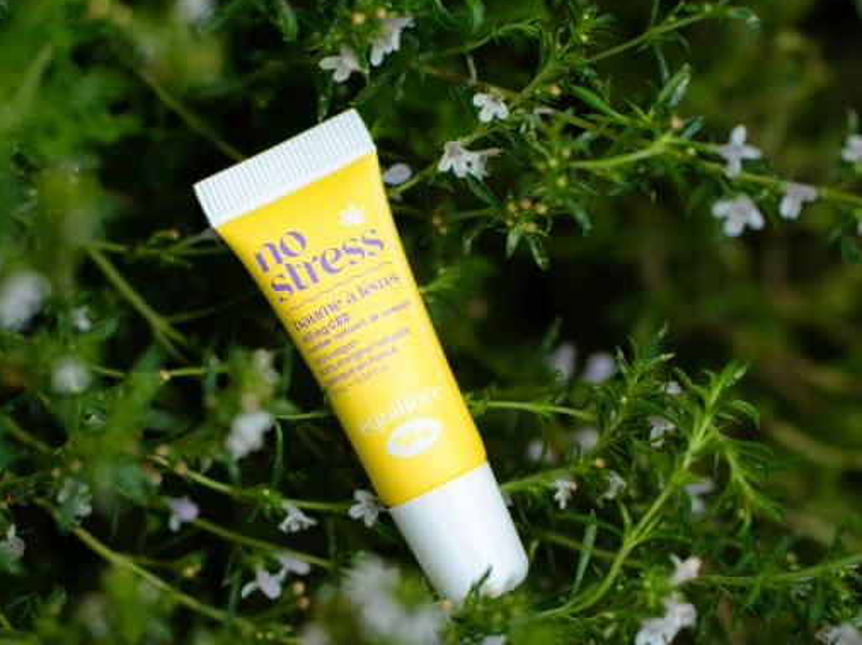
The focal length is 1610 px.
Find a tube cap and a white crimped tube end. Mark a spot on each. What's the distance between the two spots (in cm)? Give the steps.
Tube cap: pixel (464, 535), depth ≈ 22.7 cm
White crimped tube end: pixel (283, 167), depth ≈ 22.5 cm
Difference in the image plane ≈ 5.7 cm
Depth difference = 22.7 − 22.5 = 0.2 cm
Straight-line distance = √(difference in the image plane² + depth difference²) = √(5.7² + 0.2²) = 5.7 cm
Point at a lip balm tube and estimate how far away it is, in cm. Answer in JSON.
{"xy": [370, 342], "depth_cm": 22.5}
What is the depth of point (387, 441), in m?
0.23
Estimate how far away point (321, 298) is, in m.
0.22
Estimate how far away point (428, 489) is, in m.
0.23
